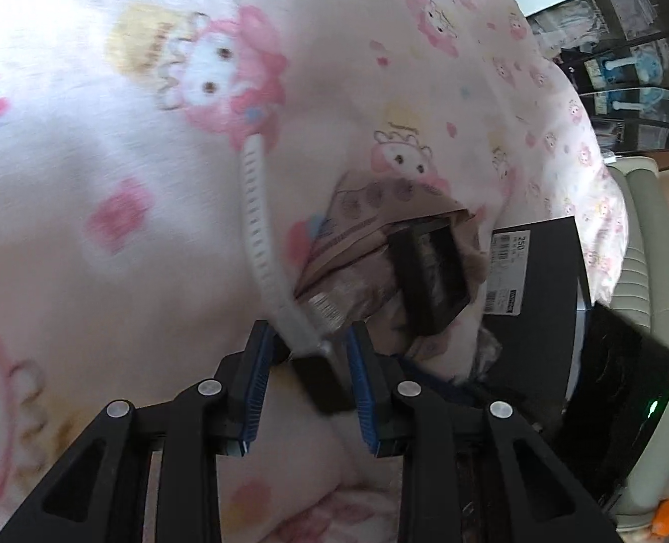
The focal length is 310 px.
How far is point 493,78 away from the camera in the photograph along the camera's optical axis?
0.437 metres

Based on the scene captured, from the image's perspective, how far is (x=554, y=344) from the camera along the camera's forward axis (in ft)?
0.711

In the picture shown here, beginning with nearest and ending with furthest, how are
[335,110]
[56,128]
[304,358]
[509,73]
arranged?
[56,128]
[304,358]
[335,110]
[509,73]

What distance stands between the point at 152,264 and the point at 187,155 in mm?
47

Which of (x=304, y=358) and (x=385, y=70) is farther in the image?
(x=385, y=70)

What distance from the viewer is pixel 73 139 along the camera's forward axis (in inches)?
3.05

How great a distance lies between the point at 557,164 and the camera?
2.030 feet

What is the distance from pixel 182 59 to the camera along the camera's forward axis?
0.100m

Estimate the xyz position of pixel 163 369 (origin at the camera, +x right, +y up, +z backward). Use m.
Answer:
(-0.065, -0.039, -0.102)

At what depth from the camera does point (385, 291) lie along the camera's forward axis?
176 millimetres

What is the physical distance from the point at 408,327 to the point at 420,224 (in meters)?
0.063

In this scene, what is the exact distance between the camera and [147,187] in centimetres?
10.1

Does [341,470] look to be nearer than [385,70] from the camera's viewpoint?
Yes

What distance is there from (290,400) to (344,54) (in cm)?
20.8

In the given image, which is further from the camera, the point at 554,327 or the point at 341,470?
the point at 554,327

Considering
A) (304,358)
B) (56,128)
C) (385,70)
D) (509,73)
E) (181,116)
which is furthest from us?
(509,73)

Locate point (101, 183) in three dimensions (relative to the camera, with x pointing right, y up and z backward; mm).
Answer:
(-86, 32, -88)

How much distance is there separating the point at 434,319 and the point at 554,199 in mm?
677

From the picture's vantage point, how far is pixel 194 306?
0.372 ft

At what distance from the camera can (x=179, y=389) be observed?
0.346 feet

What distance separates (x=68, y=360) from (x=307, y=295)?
11.1cm

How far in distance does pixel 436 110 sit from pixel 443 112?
11mm

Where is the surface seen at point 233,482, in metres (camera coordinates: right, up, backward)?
(-0.042, -0.095, -0.109)
